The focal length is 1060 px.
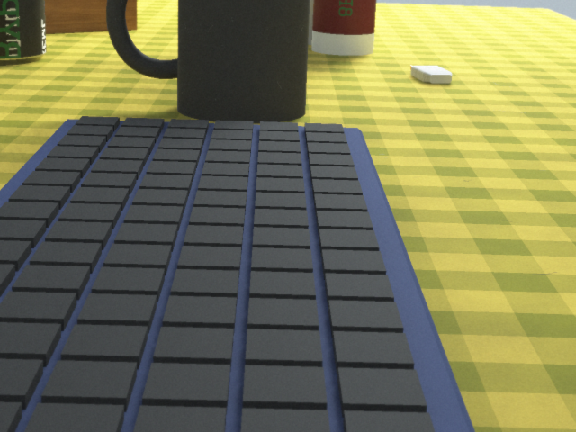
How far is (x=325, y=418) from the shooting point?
0.194 m

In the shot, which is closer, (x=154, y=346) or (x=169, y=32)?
(x=154, y=346)

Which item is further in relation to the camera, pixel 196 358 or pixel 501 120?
pixel 501 120

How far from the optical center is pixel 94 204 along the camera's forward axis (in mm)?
323

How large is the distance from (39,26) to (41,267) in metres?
0.457

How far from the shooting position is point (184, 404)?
0.200 m

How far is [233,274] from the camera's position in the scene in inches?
10.50

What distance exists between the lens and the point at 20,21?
26.58 inches

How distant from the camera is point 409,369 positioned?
216 millimetres

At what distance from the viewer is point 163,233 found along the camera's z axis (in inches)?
11.71

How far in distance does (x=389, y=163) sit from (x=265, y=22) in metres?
0.107

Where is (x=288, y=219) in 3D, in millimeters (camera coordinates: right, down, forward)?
(0, 1, 315)

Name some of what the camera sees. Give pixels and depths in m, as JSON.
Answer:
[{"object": "keyboard", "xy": [212, 286], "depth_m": 0.258}]

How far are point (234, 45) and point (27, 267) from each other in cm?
27.3

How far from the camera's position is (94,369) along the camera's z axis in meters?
0.211

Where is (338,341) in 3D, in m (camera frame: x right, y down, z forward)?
(0.011, 0.027, 0.228)

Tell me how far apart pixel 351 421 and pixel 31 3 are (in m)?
0.546

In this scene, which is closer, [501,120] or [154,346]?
[154,346]
